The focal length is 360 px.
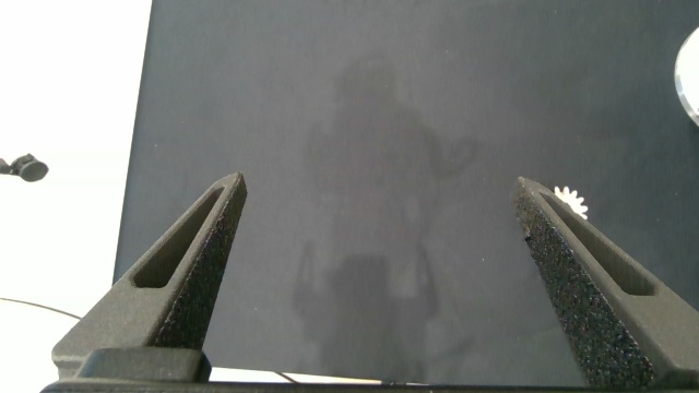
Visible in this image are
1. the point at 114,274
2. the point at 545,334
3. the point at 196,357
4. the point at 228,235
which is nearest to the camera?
the point at 196,357

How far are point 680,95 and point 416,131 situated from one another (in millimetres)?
256

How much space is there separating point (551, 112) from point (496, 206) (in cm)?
11.0

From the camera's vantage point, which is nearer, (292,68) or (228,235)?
(228,235)

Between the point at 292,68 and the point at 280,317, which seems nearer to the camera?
the point at 280,317

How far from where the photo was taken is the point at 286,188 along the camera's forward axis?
0.348m

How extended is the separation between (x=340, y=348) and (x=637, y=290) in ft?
0.917

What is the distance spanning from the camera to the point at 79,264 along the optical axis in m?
0.346

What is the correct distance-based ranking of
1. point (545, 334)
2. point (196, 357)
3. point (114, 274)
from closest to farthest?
point (196, 357) → point (545, 334) → point (114, 274)

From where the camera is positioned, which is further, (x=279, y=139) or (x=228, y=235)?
(x=279, y=139)

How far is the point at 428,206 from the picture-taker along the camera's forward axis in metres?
0.339

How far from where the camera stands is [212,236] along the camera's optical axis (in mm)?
94

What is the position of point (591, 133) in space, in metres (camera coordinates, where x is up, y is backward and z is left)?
(0.061, -0.342, -0.235)

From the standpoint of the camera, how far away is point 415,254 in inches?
13.10

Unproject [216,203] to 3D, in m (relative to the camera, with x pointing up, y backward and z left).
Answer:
(-0.002, -0.105, 0.039)

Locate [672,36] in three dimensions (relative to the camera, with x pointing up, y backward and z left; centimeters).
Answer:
(16.0, -35.2, -32.3)

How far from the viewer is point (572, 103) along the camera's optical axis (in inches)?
13.66

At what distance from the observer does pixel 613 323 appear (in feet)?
0.243

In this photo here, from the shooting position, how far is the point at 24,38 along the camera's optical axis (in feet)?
1.268

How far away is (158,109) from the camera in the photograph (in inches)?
14.38

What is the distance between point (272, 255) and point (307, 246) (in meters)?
0.035

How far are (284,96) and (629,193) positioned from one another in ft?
1.137

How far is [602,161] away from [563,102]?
6.8 centimetres
